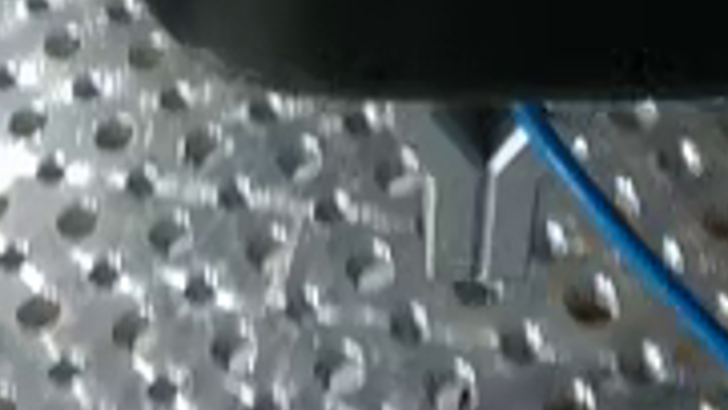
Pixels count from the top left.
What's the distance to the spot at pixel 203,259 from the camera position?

22.8 cm.

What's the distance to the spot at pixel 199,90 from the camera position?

24.5 cm.

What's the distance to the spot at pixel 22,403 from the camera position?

22.3 cm.

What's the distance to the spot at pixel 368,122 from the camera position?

23.5 cm.

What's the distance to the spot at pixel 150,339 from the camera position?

22.3 cm.

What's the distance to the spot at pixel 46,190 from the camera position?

24.3 cm.

